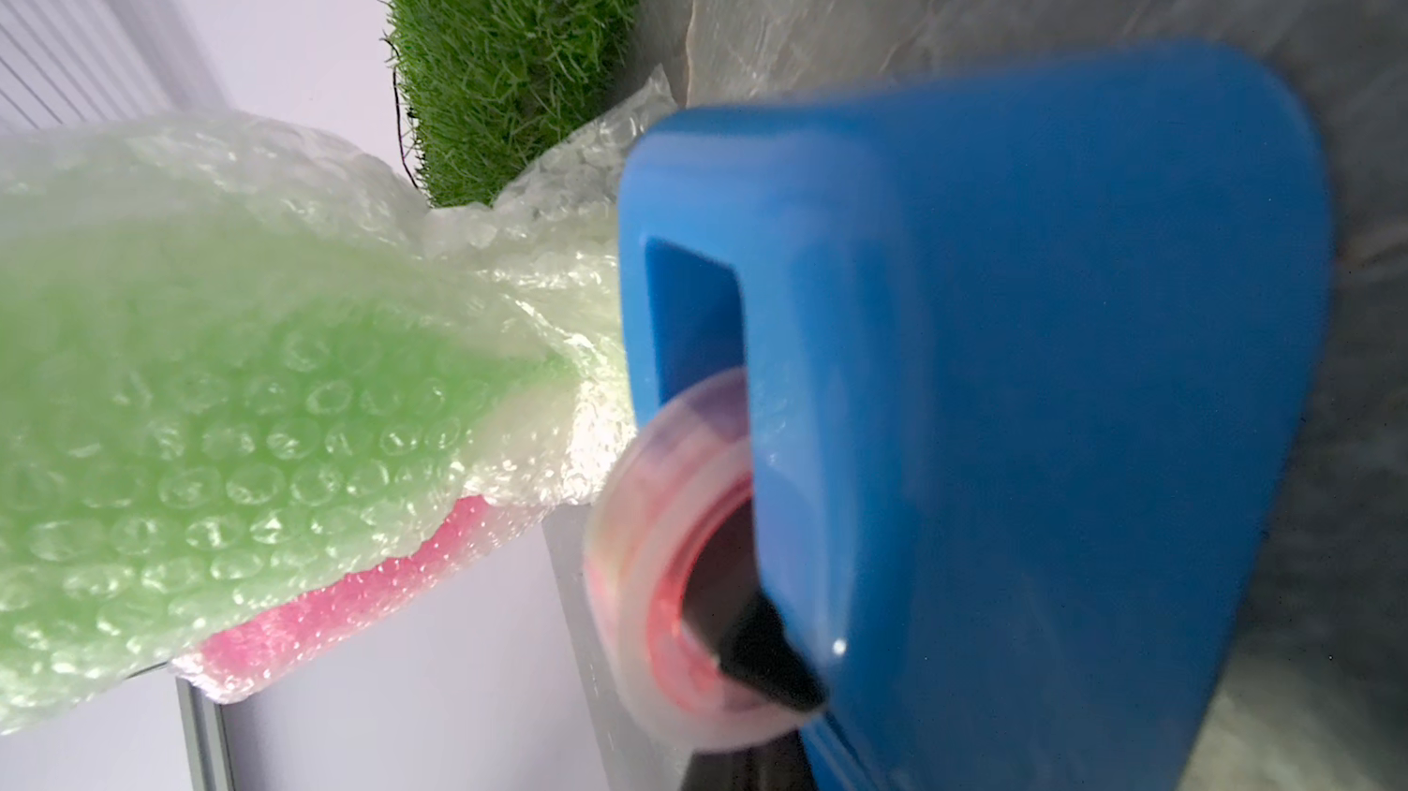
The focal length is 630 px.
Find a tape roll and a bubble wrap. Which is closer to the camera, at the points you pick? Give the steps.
Tape roll: pixel (683, 477), depth ≈ 6.2 cm
Bubble wrap: pixel (189, 375), depth ≈ 12.6 cm
Comparison: 6.2 < 12.6
Closer: tape roll
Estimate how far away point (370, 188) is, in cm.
14.6
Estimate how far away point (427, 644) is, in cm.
77.7
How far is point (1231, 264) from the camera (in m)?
0.049
